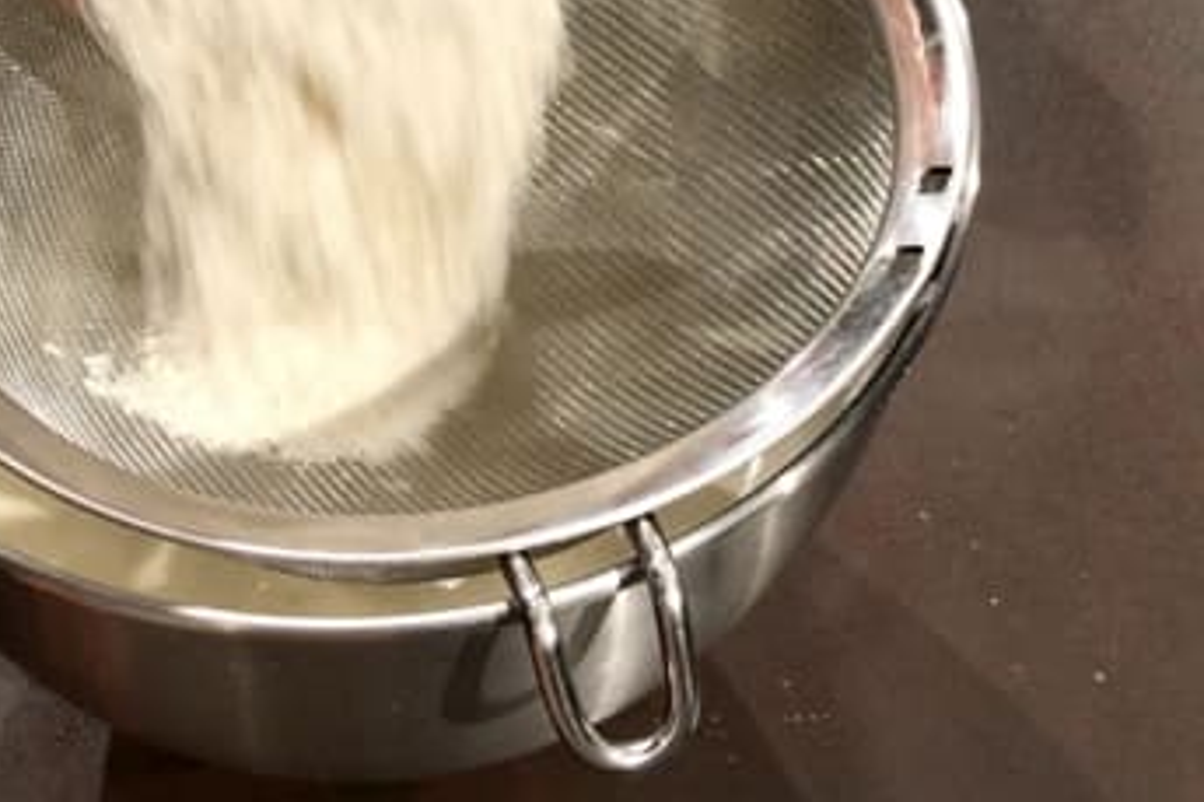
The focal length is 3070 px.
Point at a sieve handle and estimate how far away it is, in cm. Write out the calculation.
Location: (663, 632)
Edge pixels: (628, 523), (638, 768)
Size in the image = √((638 - 628)² + (768 - 523)²) = 245 px
Real size ≈ 3.7 cm
Depth = focal length · real size / size in the image = 3070 · 3.7 / 245 = 46.4 cm
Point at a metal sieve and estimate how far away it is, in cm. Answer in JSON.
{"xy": [624, 232], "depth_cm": 59.6}
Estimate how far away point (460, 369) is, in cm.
56.9
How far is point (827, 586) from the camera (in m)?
0.609
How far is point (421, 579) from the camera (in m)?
0.485
